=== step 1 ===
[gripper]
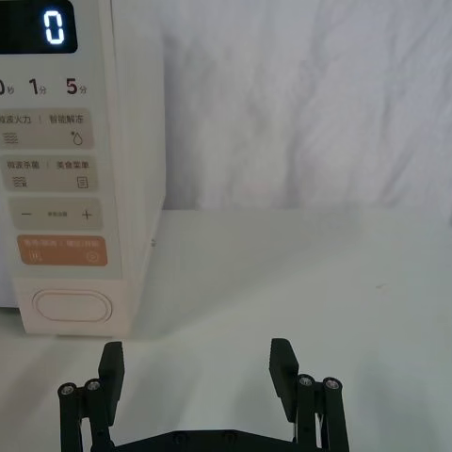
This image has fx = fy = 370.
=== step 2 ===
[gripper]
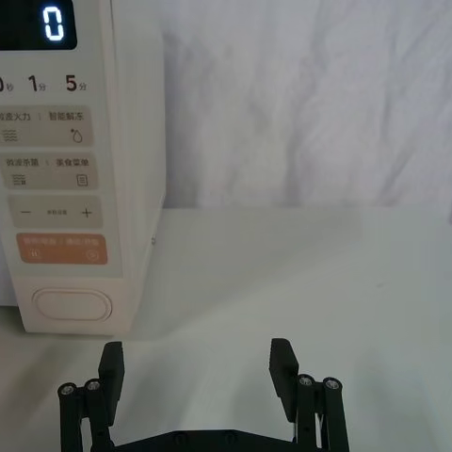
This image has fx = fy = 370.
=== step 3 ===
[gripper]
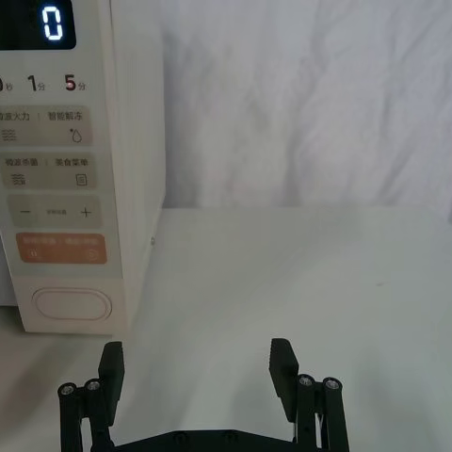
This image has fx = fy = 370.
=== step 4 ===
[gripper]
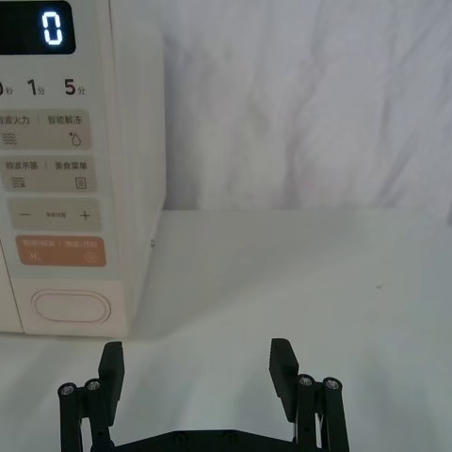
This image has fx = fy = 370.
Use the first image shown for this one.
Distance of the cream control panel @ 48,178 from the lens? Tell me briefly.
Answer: Depth: 8.7 inches.
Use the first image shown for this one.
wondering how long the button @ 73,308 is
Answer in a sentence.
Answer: I'd put the button @ 73,308 at 2.2 inches.
